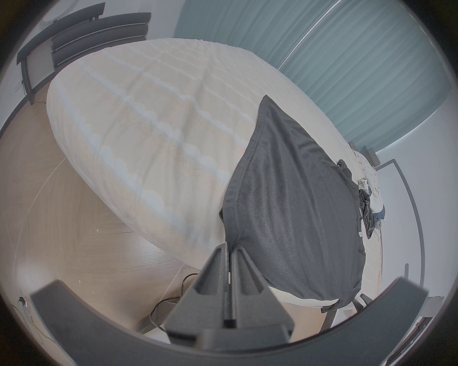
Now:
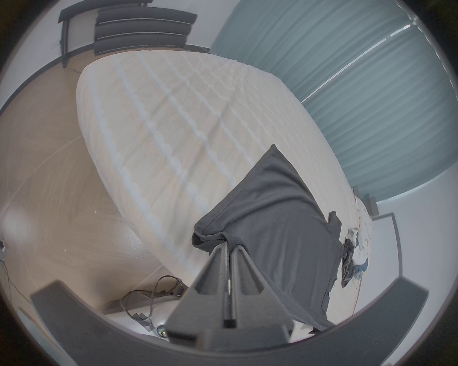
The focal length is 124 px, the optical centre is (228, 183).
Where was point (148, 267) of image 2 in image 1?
[169, 272]
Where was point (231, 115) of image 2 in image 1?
[213, 80]
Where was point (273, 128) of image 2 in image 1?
[259, 88]
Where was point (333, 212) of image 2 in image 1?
[341, 160]
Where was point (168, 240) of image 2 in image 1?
[176, 219]
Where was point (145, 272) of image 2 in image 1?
[167, 278]
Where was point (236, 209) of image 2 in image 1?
[250, 164]
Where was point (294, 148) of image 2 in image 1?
[286, 106]
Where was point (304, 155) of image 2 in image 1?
[297, 112]
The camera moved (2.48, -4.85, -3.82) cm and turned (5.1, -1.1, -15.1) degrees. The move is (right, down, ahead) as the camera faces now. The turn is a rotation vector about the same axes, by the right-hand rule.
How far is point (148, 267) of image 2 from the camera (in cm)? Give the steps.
In image 1: (169, 272)
Lens distortion: too large to triangulate
Depth ≈ 42.8 cm
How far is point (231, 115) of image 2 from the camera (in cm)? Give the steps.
In image 1: (213, 80)
Lens distortion: too large to triangulate
Depth ≈ 30.8 cm
